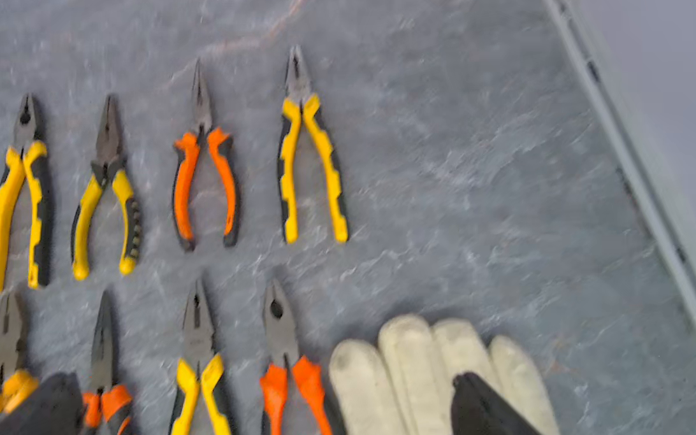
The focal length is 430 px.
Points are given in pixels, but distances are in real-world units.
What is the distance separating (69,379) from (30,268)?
30.3 cm

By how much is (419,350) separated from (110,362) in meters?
0.225

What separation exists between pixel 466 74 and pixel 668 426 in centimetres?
27.2

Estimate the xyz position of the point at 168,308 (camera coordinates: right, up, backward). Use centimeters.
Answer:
(-14.6, -6.8, -33.4)

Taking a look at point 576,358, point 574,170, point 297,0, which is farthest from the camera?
point 297,0

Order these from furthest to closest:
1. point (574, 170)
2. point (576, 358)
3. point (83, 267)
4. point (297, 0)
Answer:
point (297, 0)
point (574, 170)
point (576, 358)
point (83, 267)

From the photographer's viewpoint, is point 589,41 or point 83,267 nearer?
point 83,267

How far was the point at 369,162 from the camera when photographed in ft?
1.245

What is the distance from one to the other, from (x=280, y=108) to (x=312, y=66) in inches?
2.04

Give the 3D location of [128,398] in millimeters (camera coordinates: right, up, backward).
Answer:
(-164, -125, -308)

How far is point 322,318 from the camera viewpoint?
13.56 inches

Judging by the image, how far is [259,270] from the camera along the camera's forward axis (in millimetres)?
348

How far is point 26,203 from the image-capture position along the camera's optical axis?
341 millimetres

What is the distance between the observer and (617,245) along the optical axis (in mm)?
380

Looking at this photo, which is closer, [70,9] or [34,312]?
[34,312]

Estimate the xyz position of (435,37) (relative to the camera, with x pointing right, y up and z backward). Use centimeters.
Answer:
(7.9, 16.2, -42.0)

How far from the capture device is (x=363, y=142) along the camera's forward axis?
15.13 inches

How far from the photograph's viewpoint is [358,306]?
349 mm

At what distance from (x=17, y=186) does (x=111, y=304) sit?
0.139 m

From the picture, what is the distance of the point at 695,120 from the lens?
36.6cm

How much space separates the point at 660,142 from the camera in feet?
1.287

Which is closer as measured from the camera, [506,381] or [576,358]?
[506,381]

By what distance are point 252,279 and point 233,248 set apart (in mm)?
29
